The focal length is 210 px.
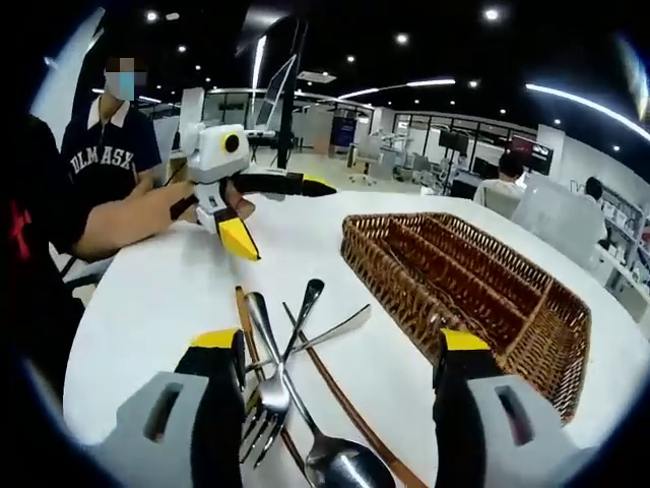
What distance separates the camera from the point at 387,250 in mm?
315

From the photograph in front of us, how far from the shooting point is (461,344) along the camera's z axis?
0.084 meters

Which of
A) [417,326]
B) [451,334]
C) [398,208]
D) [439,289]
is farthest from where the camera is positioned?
[398,208]

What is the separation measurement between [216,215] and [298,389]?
0.167m

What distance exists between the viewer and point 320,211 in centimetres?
44.6

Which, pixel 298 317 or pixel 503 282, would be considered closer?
pixel 298 317

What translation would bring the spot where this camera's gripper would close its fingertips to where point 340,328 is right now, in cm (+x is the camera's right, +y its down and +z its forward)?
(-0.7, 2.8, 5.6)

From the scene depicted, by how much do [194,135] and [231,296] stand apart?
0.188 meters

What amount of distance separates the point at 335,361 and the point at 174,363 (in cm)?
13.5

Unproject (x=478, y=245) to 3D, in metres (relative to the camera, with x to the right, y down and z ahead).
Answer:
(0.262, 0.014, 0.333)

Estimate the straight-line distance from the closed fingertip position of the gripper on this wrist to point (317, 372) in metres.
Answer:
0.056

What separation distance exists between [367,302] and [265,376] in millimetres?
131

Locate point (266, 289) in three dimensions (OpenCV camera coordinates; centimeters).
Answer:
(-7.5, 5.5, 21.7)

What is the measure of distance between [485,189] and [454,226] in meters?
1.325

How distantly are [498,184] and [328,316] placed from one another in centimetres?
162.1

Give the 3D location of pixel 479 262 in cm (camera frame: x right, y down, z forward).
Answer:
(21.1, 3.7, 26.4)

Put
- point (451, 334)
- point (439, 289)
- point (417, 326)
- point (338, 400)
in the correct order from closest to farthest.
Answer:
point (451, 334)
point (338, 400)
point (417, 326)
point (439, 289)

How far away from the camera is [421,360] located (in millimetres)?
157

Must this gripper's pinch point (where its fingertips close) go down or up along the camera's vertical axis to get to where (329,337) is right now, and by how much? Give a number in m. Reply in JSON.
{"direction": "down", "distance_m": 0.032}

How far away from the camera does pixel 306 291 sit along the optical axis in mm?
222

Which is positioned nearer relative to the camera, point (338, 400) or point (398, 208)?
point (338, 400)

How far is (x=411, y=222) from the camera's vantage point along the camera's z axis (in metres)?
0.353

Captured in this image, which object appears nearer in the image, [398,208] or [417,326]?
[417,326]

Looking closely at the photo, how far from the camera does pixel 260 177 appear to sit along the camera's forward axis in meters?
0.254

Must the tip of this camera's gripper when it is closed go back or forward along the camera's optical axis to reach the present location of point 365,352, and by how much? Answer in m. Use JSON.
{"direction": "forward", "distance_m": 0.035}

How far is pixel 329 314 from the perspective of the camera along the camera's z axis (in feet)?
0.652

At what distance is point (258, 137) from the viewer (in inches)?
19.71
